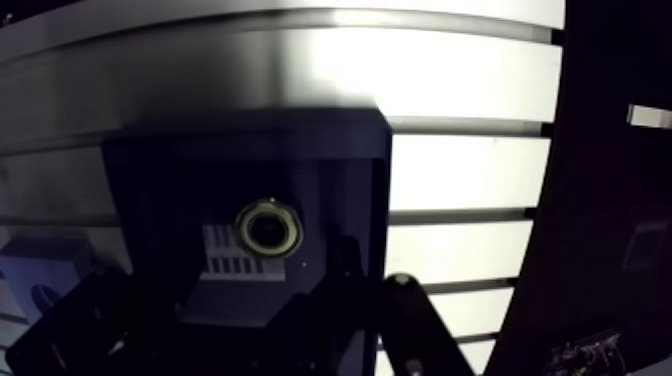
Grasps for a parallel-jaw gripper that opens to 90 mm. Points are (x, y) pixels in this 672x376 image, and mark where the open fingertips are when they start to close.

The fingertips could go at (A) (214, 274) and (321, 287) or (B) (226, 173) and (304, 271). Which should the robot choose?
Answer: B

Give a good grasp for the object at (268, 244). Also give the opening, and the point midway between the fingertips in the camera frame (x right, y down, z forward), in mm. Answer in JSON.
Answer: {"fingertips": [[215, 210], [321, 236]], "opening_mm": 54, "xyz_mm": [-31, 12, 187]}

